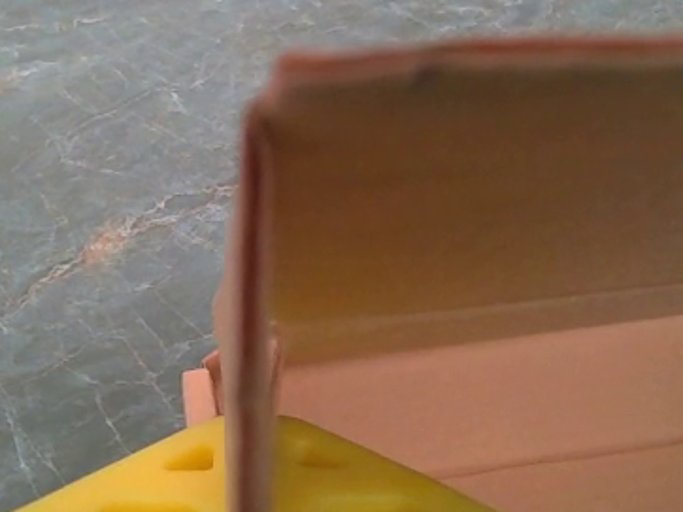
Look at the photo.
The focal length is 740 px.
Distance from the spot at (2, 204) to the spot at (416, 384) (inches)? Looks like 5.8 in.
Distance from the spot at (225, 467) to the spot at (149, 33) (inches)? Looks like 10.5 in.
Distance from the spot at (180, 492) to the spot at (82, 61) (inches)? Looks like 10.0 in.
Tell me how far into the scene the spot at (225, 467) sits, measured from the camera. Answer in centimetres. It's roughly 8.1 cm from the lens.
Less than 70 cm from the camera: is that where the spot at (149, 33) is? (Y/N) Y
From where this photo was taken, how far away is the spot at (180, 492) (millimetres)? Looks like 75 mm.
